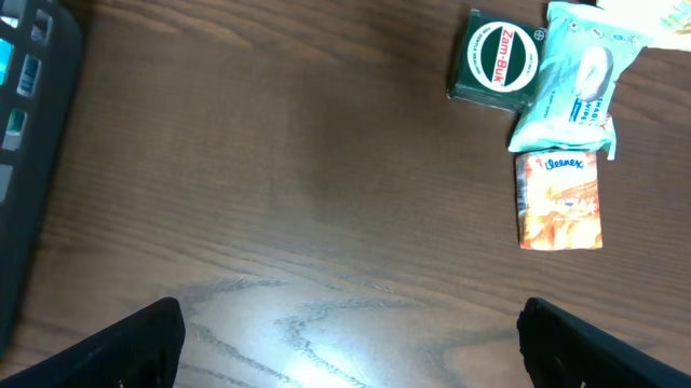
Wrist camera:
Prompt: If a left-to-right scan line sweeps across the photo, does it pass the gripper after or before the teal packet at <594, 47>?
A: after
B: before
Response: B

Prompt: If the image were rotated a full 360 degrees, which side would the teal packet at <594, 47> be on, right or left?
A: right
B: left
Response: A

